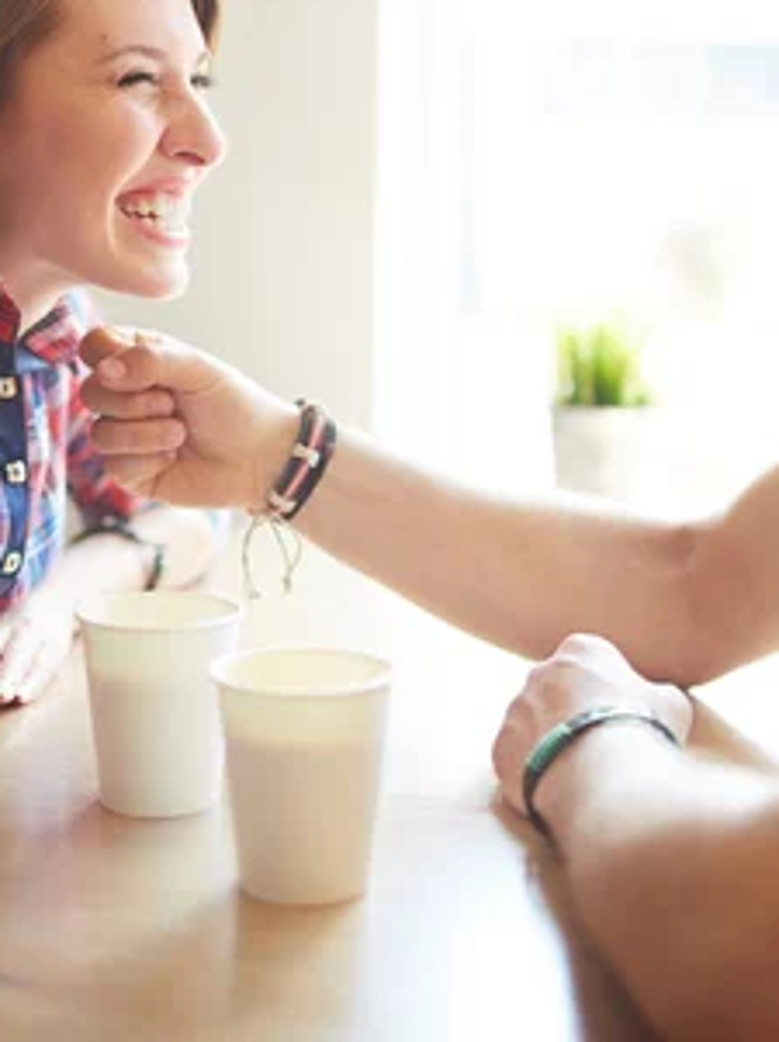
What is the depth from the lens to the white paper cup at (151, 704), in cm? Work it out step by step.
Edge pixels: (160, 590), (159, 819)
Actual size across the view: about 14.0 cm
Apparent size = sqrt((160 - 159)^2 + (819 - 590)^2) = 229 px
Focal length: about 1810 px
Distance from the camera = focal length * actual size / apparent size = 1810 * 14.0 / 229 = 110.7 cm
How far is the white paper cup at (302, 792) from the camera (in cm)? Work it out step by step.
Edge pixels: (302, 647), (302, 906)
Actual size across the view: about 13.8 cm
Apparent size = 906 - 647 = 259 px
Distance from the camera = focal length * actual size / apparent size = 1810 * 13.8 / 259 = 96.4 cm
